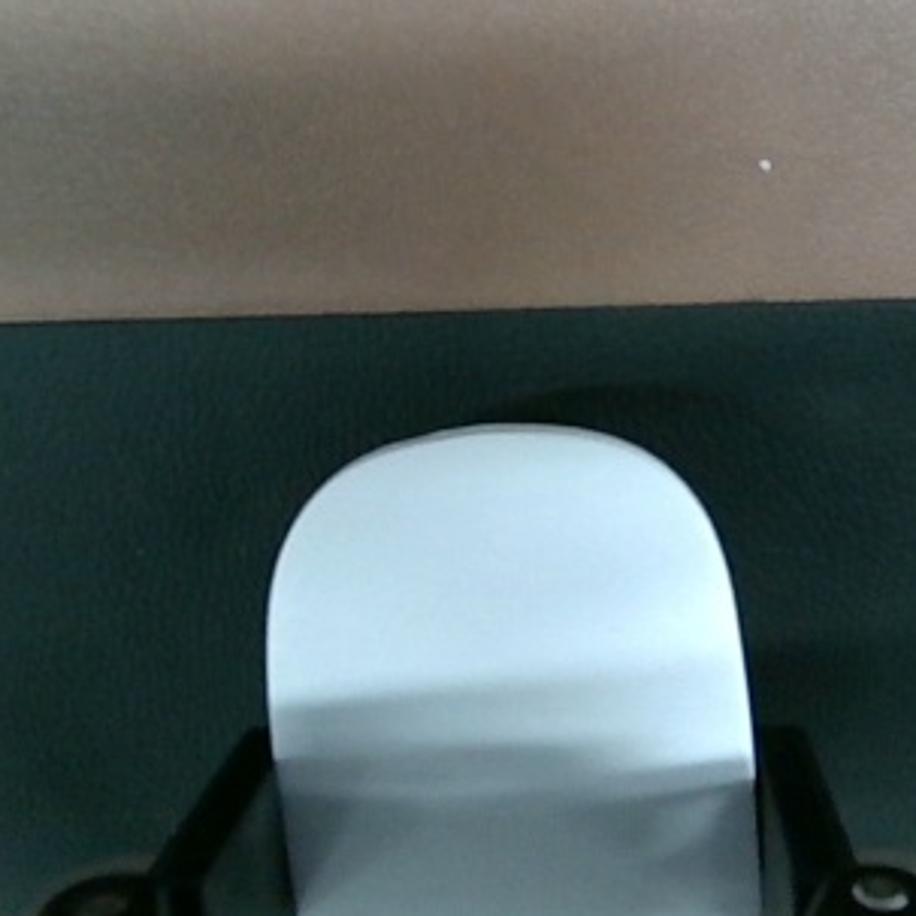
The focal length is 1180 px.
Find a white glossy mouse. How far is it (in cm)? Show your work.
Position in the image: (509, 736)
Endpoints: (277, 773), (751, 720)
Apparent span = sqrt((751 - 277)^2 + (773 - 720)^2) = 477 px
True span ≈ 6.0 cm
Distance from the camera = focal length * true span / apparent span = 1180 * 6.0 / 477 = 14.8 cm
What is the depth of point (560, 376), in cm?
16.3
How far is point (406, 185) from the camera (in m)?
0.155
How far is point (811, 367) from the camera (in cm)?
16.3
